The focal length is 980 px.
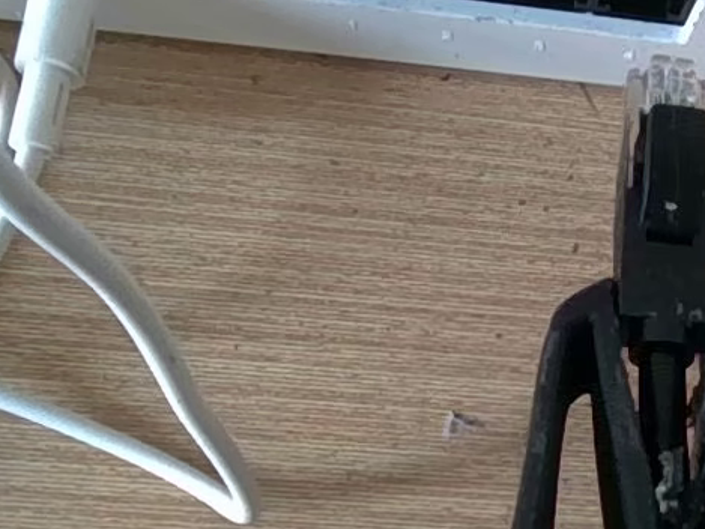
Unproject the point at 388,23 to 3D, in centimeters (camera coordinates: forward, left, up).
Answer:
(15.1, -0.6, 3.6)

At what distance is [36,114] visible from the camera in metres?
0.134

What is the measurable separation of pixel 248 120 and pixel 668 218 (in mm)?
73

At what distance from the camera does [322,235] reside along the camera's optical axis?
153mm

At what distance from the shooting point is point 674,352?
10.7 cm

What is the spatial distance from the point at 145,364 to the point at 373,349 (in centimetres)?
3.2

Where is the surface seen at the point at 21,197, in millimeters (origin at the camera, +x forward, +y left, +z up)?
(78, 23, 5)

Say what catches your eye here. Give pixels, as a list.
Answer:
- ethernet cable [669,197]

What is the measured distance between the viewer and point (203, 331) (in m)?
0.150

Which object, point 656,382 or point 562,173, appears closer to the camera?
point 656,382

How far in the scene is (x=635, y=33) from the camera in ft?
0.473

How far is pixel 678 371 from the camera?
4.19 inches

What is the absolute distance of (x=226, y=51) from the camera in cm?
16.5

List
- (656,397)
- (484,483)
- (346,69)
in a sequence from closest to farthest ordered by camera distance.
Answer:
(656,397)
(484,483)
(346,69)

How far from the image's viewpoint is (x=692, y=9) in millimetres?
140

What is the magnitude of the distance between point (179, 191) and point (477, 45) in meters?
0.050
